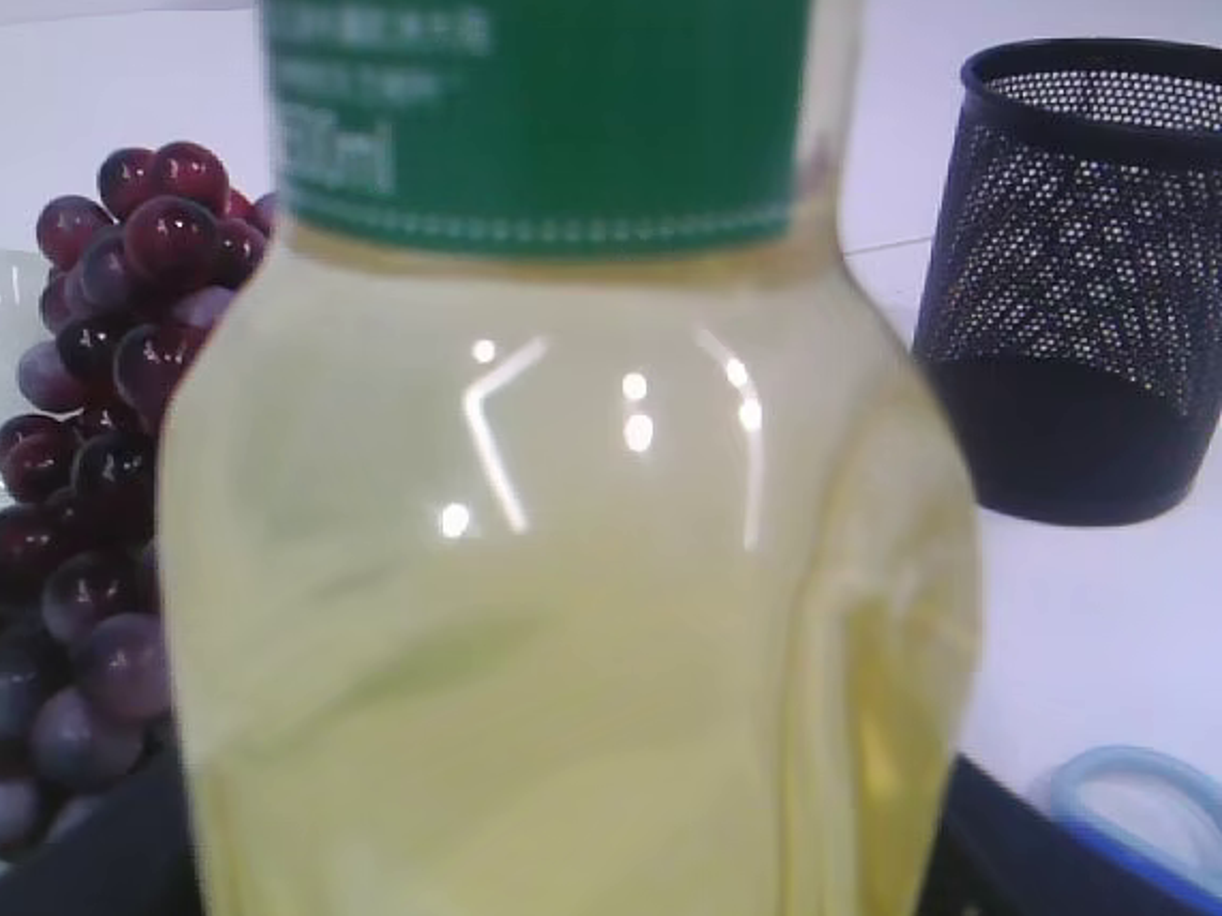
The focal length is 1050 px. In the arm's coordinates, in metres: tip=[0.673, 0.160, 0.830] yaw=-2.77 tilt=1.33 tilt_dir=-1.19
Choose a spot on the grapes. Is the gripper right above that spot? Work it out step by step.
Grapes: pixel (86, 480)
Spot straight below the gripper: below the picture
Error right in the picture ≈ -0.090 m
Error up in the picture ≈ 0.082 m
Picture right, in the arm's axes = (cos(yaw), sin(yaw)) = (cos(-2.77), sin(-2.77)) = (-0.932, -0.363)
Picture up, in the arm's axes = (-sin(yaw), cos(yaw)) = (0.363, -0.932)
Move = error right × picture right + error up × picture up = -0.090 × (-0.932, -0.363) + 0.082 × (0.363, -0.932) = (0.114, -0.044) m
New position = tip + move = (0.673, 0.160) + (0.114, -0.044) = (0.787, 0.116) m
Length of the move = √(0.114² + (-0.044)²) = 0.122 m
Lined up (within 0.02 m)? 0.122 ≥ 0.02, so no
